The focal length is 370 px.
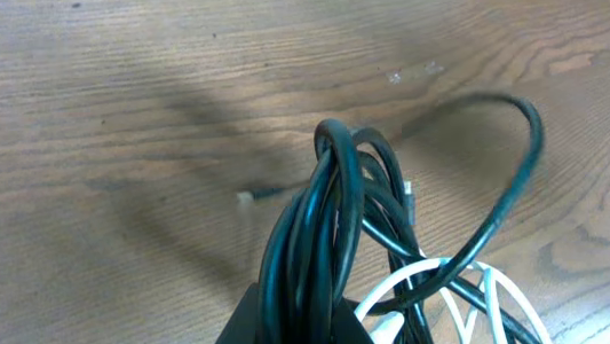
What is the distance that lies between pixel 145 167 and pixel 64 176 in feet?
0.18

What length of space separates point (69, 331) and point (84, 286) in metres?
0.03

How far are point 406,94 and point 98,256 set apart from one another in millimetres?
331

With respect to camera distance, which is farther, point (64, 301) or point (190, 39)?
point (190, 39)

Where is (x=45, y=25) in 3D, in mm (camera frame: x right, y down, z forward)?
(-216, -121, 300)

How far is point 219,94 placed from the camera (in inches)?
12.99

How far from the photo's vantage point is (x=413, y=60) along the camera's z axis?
436mm

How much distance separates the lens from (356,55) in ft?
1.34

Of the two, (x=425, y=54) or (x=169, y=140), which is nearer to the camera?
(x=169, y=140)

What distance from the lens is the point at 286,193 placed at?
31.4 cm

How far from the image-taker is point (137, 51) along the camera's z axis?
0.32 m

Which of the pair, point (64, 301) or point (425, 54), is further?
point (425, 54)

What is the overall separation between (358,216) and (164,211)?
22.4 cm

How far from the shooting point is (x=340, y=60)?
39.7 centimetres

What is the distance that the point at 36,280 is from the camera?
0.758 feet

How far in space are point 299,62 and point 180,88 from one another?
4.85 inches

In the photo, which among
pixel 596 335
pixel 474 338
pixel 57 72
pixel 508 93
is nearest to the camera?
pixel 57 72

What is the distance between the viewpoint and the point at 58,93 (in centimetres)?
28.2

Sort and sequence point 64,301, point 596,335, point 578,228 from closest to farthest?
1. point 64,301
2. point 596,335
3. point 578,228

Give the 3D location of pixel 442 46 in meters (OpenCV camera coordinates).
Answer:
(0.170, -0.155, 0.464)

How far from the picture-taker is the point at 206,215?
284 mm

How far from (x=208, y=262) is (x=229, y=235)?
25mm

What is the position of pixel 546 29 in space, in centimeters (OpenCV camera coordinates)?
(36.4, -21.5, 56.6)
